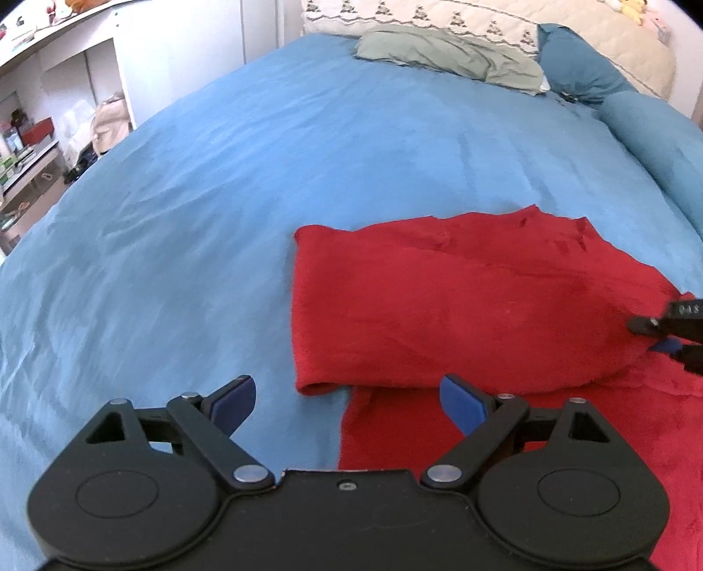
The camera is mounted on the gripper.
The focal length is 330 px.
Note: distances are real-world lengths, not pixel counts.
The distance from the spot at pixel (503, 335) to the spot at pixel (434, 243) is 0.105 m.
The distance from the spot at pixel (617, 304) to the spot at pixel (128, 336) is 0.450 m.
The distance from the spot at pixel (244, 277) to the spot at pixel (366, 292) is 0.098 m.
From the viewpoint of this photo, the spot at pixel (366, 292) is 0.247 m away.
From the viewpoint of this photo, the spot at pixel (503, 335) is 0.231 m away.
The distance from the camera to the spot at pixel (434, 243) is 0.287 m.
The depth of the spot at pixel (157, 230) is 0.280 m.
